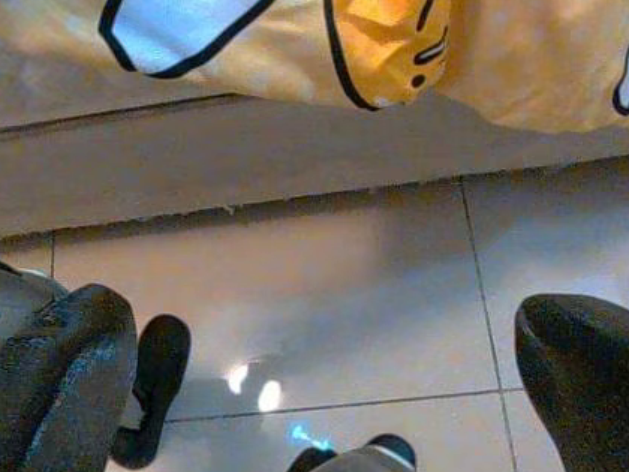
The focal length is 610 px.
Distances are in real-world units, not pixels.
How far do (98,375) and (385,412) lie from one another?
0.62 metres

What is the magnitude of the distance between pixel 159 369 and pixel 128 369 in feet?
1.95

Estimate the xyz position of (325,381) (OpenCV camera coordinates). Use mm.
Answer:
(11, 164, 686)

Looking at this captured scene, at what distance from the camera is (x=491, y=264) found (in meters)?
0.71

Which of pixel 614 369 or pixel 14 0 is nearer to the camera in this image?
pixel 614 369

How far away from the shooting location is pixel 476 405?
665 millimetres

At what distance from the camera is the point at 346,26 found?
0.973ft

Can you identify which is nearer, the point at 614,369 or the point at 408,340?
the point at 614,369

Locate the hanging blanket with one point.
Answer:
(403, 9)

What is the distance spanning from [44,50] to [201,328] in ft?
1.62

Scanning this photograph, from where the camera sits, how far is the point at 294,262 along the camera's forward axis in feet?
2.40

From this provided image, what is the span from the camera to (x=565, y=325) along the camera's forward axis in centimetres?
9.0

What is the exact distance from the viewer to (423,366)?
2.234ft

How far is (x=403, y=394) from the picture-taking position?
67.4 cm

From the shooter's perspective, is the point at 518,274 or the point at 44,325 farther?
the point at 518,274

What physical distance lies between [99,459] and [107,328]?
18 millimetres

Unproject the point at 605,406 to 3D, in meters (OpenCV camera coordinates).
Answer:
(0.038, 0.022, 0.081)

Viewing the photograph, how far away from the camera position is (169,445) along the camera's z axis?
0.69 m
